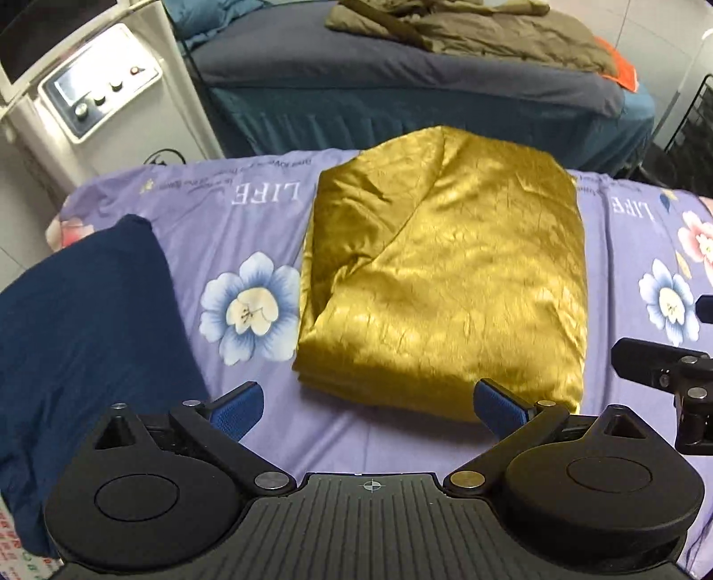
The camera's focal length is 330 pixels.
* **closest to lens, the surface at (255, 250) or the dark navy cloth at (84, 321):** The dark navy cloth at (84, 321)
